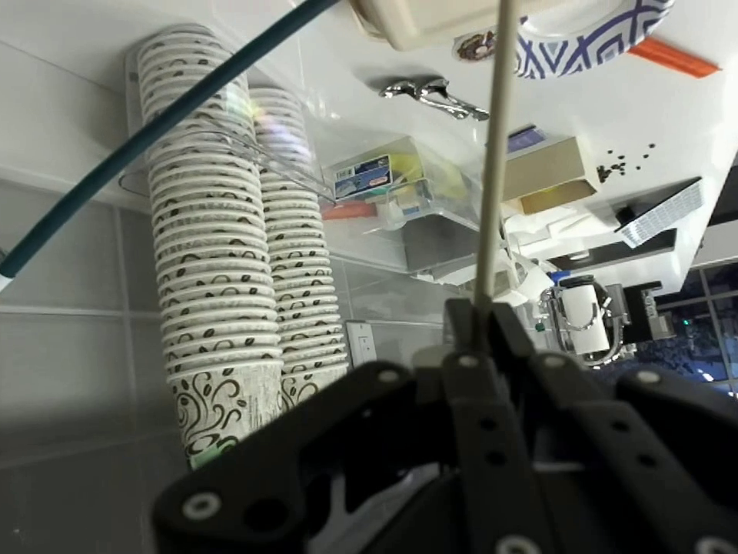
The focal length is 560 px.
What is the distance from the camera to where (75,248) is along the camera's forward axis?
1.491 ft

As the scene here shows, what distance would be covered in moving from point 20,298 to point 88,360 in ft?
0.227

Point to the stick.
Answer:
(495,155)

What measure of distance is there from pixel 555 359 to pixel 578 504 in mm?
45

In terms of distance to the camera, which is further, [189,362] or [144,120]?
[144,120]

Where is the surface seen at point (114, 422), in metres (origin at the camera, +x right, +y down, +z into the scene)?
(-0.203, 0.116, 0.451)

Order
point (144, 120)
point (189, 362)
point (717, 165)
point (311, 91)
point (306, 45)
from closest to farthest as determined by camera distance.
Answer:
point (189, 362) < point (144, 120) < point (306, 45) < point (311, 91) < point (717, 165)

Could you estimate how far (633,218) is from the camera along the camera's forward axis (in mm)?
1163

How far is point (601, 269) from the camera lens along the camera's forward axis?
87.47 inches

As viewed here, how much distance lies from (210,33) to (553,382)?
0.428 metres

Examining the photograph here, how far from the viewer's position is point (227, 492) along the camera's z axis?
0.087m

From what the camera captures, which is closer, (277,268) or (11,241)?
(11,241)

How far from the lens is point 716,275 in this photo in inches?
208.68

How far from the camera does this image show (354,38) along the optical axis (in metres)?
0.490

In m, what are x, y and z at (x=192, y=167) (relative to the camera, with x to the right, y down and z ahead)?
(-0.131, -0.081, 0.418)

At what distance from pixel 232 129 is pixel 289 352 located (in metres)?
0.194

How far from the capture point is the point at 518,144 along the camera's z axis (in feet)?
2.582

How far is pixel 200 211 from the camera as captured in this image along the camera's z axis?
41.2cm
